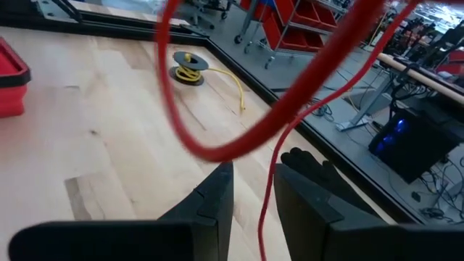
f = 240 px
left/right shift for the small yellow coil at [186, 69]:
Left 9.5 centimeters.
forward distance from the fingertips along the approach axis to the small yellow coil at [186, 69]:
33.7 centimeters.
